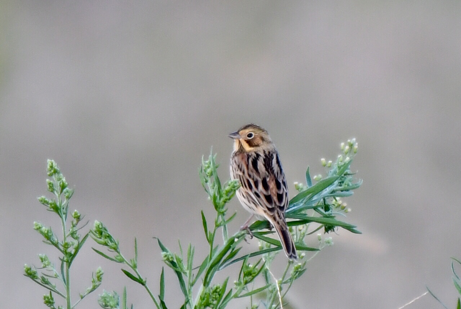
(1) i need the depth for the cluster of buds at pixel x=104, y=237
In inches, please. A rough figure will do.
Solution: Approximately 29 in.
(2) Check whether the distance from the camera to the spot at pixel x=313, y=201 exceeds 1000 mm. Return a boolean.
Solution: False
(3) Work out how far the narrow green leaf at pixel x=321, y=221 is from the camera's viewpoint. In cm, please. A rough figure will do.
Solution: Approximately 75 cm.
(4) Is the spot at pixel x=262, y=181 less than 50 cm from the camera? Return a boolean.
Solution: False
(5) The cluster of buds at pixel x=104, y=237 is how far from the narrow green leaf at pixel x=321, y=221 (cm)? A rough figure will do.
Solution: Approximately 21 cm.
